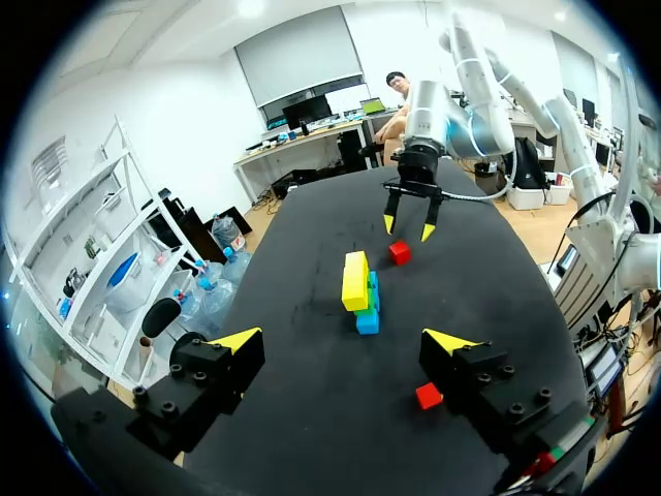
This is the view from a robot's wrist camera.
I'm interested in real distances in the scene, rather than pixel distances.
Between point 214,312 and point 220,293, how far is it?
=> 0.12 m
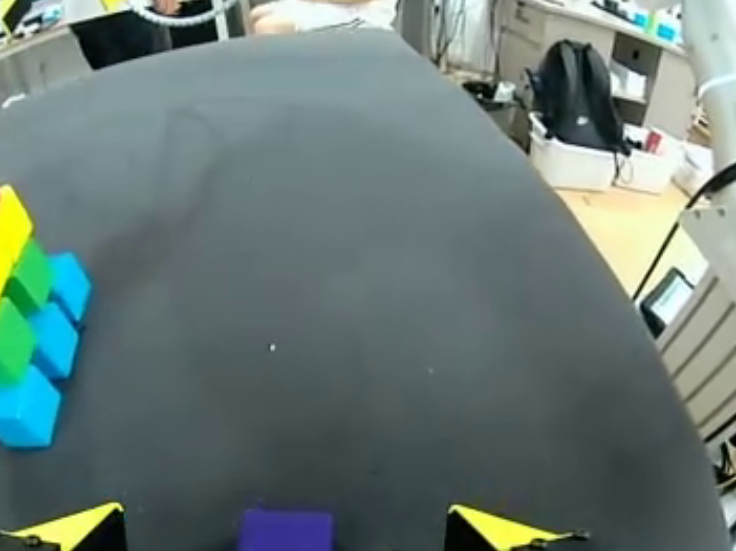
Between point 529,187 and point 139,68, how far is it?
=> 0.59 m
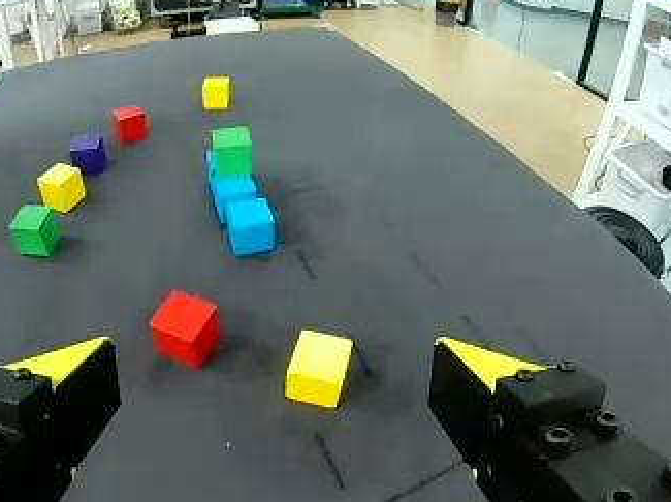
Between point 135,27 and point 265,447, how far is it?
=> 3.99 m
